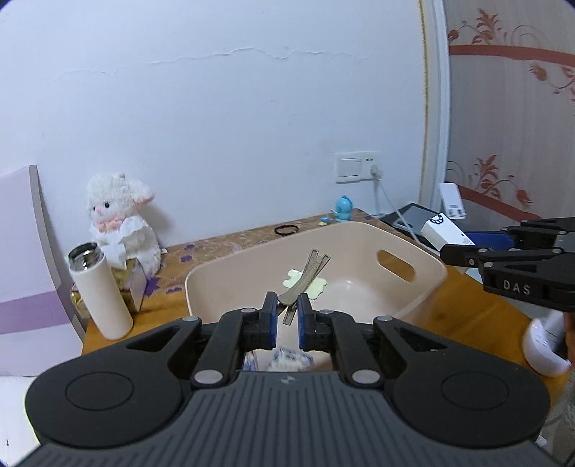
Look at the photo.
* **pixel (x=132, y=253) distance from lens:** 47.0 cm
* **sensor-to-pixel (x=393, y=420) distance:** 4.3 cm
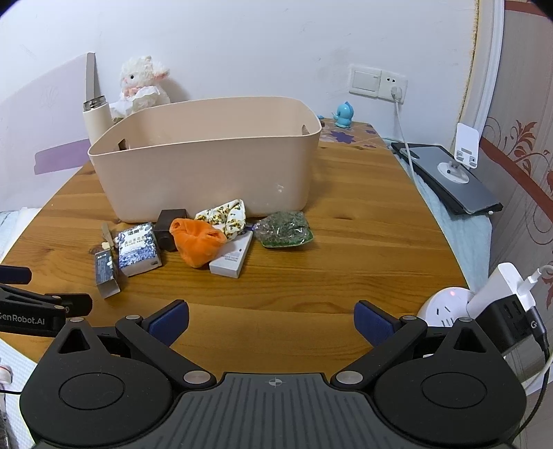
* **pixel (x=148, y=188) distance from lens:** 27.7 cm
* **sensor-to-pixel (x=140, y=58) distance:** 48.6 cm
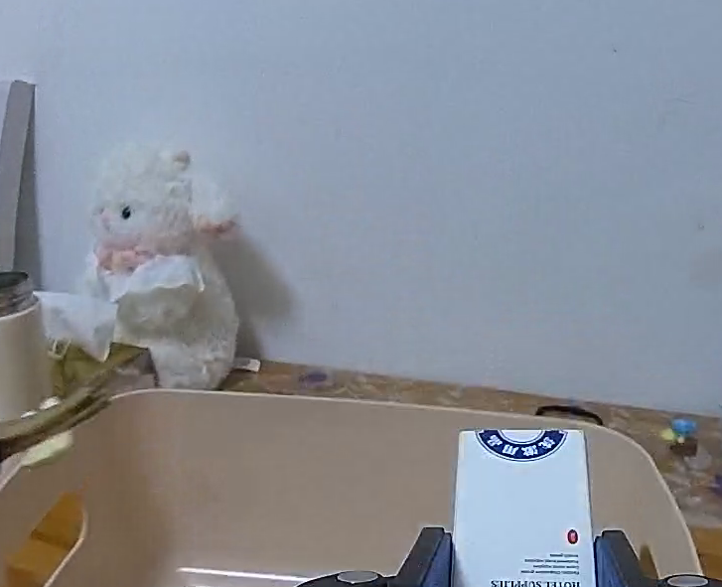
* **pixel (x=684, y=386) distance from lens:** 64.8 cm
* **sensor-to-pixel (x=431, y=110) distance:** 65.0 cm
